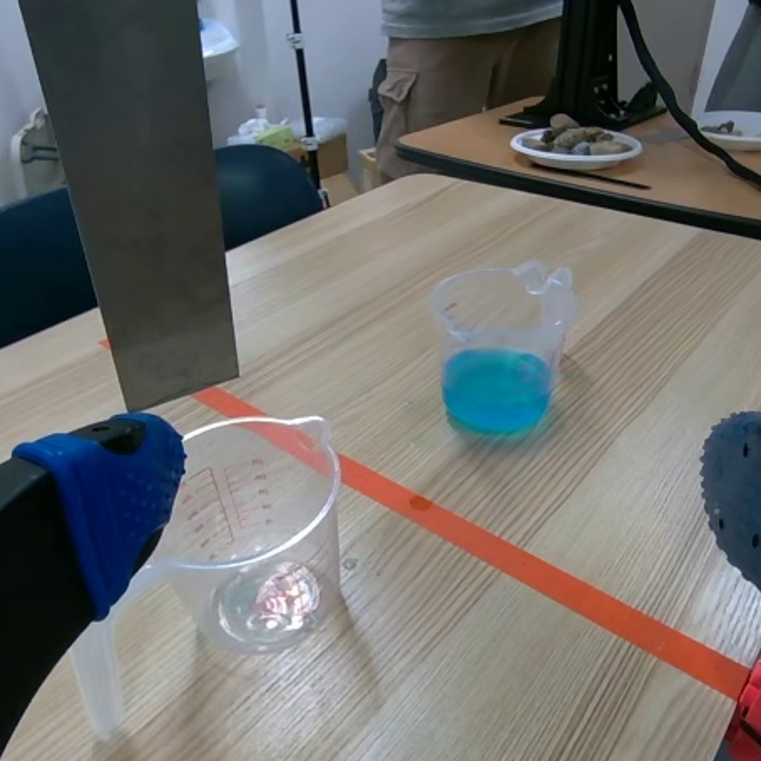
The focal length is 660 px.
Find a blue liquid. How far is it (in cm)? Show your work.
Position in the image: (495, 388)
Endpoints: (444, 391), (551, 391)
Size in the image = 551 − 444 = 107 px
Real size ≈ 7.1 cm
Distance from the camera = focal length × real size ÷ size in the image = 660 × 7.1 ÷ 107 = 43.8 cm
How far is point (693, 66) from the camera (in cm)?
271.5
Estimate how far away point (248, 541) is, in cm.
36.2
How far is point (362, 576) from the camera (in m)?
0.35
